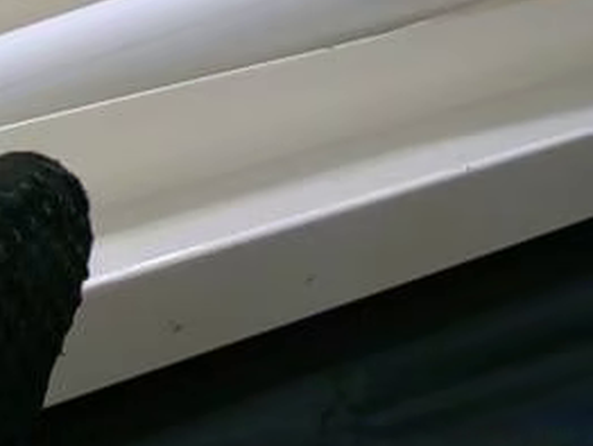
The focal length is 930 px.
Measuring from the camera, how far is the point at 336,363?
0.636 ft

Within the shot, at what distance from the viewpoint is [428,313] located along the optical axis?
0.663 ft

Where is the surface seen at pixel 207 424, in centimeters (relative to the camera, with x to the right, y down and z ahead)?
(-1.7, 3.8, 18.3)

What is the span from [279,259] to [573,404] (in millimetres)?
66

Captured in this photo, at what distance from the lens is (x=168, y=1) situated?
0.211 metres

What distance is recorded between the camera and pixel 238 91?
210 millimetres

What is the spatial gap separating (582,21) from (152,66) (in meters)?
0.116

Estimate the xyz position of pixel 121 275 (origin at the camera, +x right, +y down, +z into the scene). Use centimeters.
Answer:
(-3.2, 0.9, 17.0)

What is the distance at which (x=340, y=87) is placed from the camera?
222 mm

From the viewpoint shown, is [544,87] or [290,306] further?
[544,87]

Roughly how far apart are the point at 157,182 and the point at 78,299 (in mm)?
117

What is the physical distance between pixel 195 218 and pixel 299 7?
0.182 feet

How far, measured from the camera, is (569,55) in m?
0.246

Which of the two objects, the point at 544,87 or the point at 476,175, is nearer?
the point at 476,175

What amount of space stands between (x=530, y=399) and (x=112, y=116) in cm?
10.5

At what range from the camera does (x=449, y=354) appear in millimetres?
196

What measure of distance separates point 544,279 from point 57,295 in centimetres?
14.1

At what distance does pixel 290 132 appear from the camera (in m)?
0.223

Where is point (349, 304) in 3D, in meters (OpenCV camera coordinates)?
(0.011, 0.017, 0.202)

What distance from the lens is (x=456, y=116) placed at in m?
0.238
